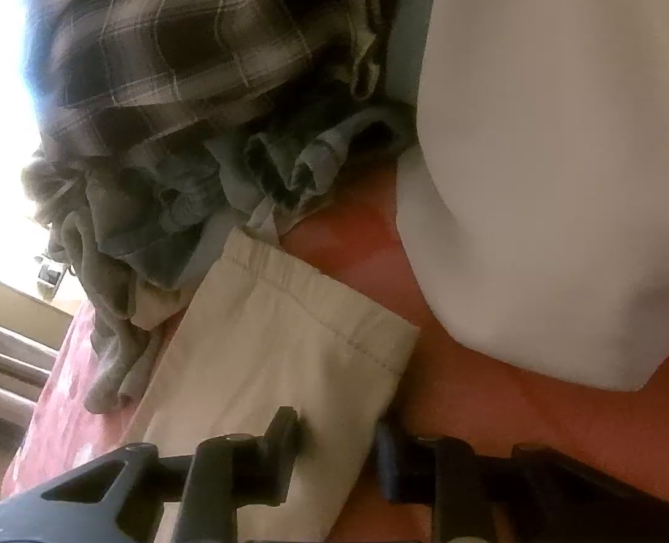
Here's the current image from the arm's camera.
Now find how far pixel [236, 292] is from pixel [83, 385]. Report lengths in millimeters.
About 362 mm
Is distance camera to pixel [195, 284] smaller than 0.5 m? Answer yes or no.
Yes
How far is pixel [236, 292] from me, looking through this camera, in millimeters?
About 215 mm
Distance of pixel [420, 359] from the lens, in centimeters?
About 13.6 cm
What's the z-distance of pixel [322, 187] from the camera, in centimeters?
About 19.3 cm
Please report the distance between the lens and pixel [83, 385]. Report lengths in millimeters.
About 459 mm
